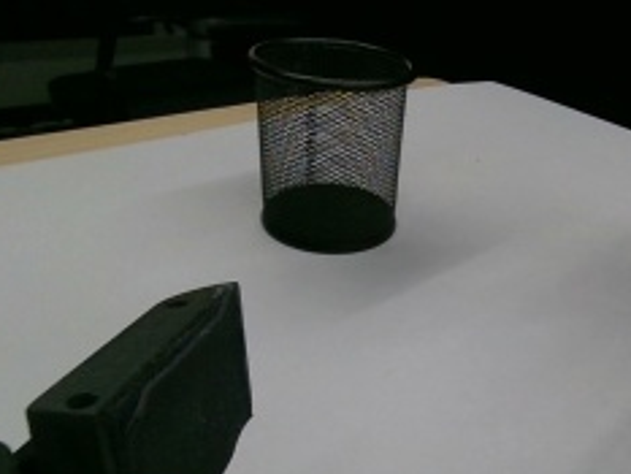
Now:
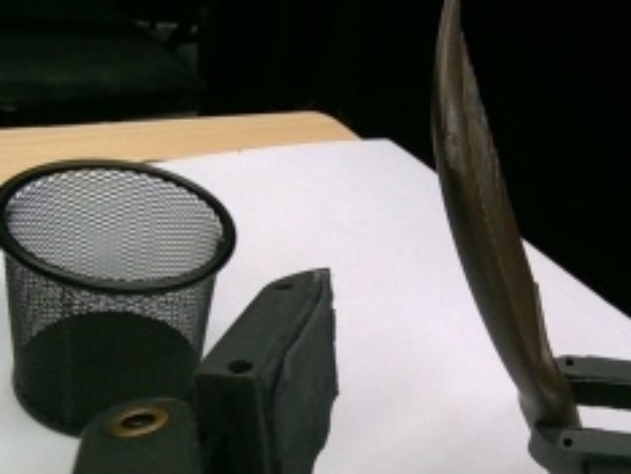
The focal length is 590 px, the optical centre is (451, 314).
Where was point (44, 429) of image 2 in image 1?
[287, 247]
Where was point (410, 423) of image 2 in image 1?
[568, 242]
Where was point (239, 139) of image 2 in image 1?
hidden
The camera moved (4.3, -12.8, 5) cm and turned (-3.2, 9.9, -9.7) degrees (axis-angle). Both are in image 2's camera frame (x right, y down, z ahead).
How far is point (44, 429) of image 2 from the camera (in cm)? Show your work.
Same point in image 1: (287, 247)
Lens distortion: small
Without the rotation = (287, 247) rotated by (3.2, -9.9, 9.7) degrees = (187, 170)
Shift in y = 170 - 429 = -259 px
Pixels from centre = 170 - 314 = -144 px
Depth = (focal length × move down - pixels from centre × move ahead) / shift = (590 × (-12.8) - (-144) × 5) / (-259) = (-7552 - (-720)) / (-259) = -6832 / (-259) = 26.4 cm
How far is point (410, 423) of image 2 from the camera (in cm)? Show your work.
Same point in image 1: (568, 242)
Lens distortion: small
Without the rotation = (568, 242) rotated by (3.2, -9.9, 9.7) degrees = (479, 222)
Shift in y = 222 - 423 = -201 px
Pixels from centre = 222 - 314 = -92 px
Depth = (focal length × move down - pixels from centre × move ahead) / shift = (590 × (-12.8) - (-92) × 5) / (-201) = (-7552 - (-460)) / (-201) = -7092 / (-201) = 35.3 cm
